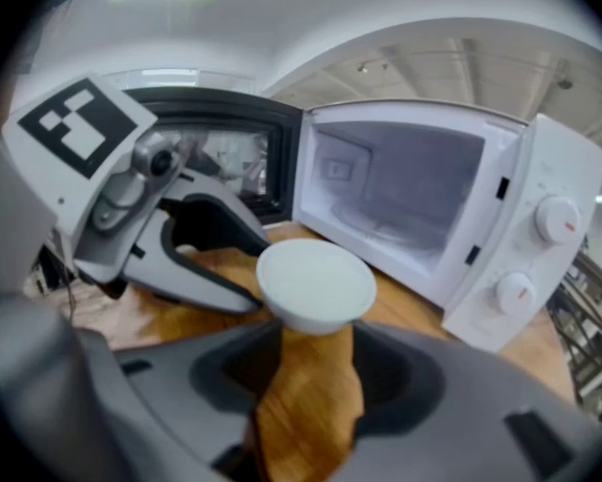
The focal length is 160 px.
Give the depth of point x=305, y=126 relative to the camera.
About 269 mm.

Give the 3D distance separating point x=366, y=271 and point x=341, y=371.
I get 93 mm.

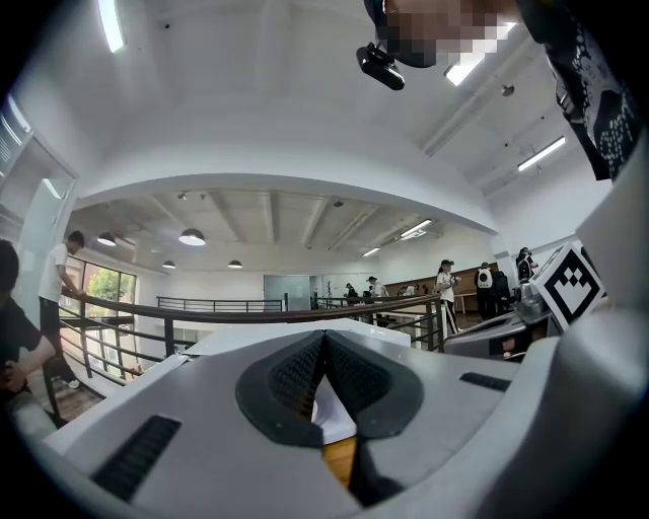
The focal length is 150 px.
Give the depth of point x=414, y=172 relative to the camera.
About 1880 mm.

Give the 3D distance separating point x=414, y=172 and point x=343, y=153.
I get 1150 mm.

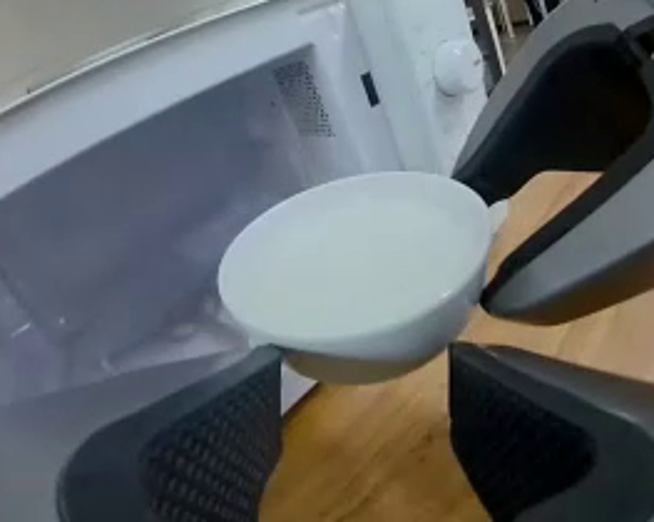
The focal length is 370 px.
Give the depth of point x=453, y=63 relative to the camera.
About 215 mm.

Give the 3D distance separating point x=197, y=115 and point x=436, y=38.
I get 308 mm.

